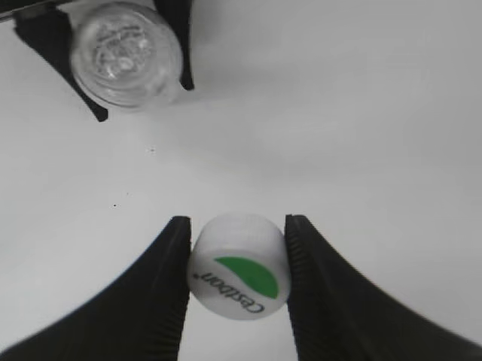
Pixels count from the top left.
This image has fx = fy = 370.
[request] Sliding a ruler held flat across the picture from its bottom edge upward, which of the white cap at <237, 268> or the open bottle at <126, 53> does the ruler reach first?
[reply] The white cap
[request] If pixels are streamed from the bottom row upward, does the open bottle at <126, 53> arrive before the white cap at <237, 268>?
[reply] No
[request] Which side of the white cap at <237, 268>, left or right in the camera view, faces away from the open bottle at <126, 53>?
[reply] Right
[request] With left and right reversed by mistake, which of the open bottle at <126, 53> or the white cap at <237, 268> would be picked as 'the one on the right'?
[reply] The open bottle
